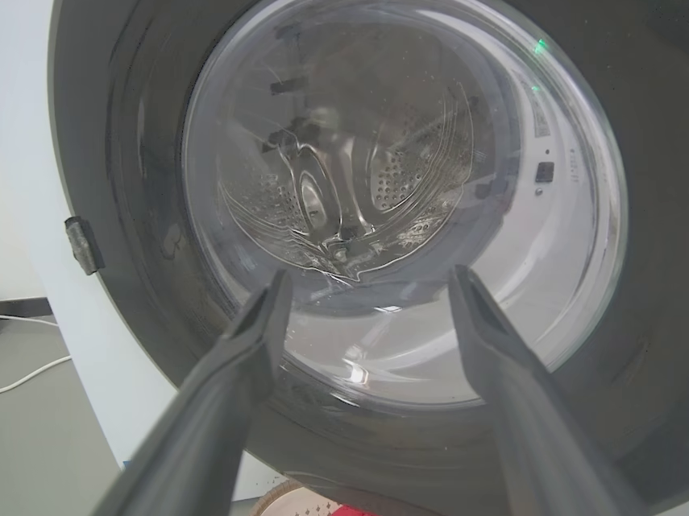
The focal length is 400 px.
I need to know which is nearer the camera, the spot at 9,270 or the spot at 129,333.
[1] the spot at 9,270
[2] the spot at 129,333
[2]
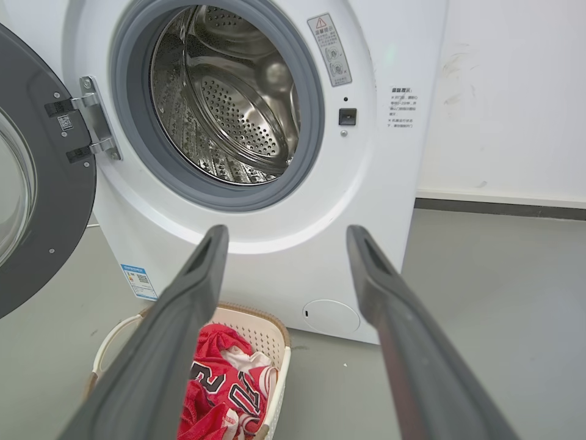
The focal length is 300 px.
I need to know which is nearer the camera, the white wall located at 534,98 or the machine located at 273,244.
[1] the white wall
[2] the machine
[2]
